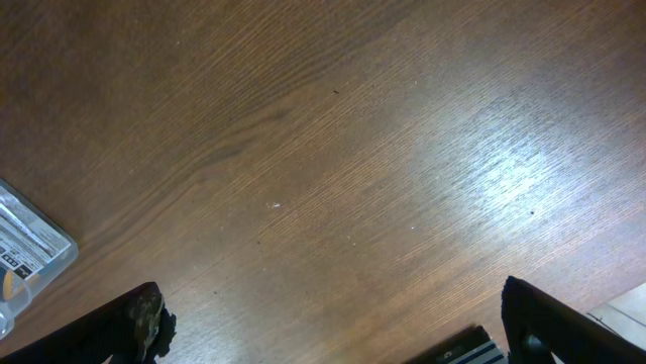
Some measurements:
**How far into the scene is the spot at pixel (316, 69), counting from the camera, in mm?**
around 267 mm

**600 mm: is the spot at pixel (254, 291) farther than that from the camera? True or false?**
false

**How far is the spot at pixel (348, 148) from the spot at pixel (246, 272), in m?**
around 0.165 m

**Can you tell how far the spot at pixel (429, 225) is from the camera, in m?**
around 0.321 m

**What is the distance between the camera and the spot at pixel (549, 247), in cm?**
around 33.3 cm

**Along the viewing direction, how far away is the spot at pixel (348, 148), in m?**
around 0.292 m

